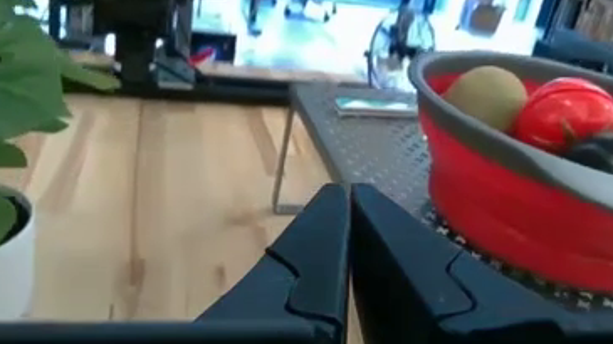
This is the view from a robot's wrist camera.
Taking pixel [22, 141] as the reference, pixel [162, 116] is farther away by 0.119 m.
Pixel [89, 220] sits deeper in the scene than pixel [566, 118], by 0.208 m.
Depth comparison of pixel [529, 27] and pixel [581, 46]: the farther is pixel [529, 27].
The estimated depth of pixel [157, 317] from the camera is 0.406 m.
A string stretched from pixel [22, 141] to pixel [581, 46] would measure 3.759 m.
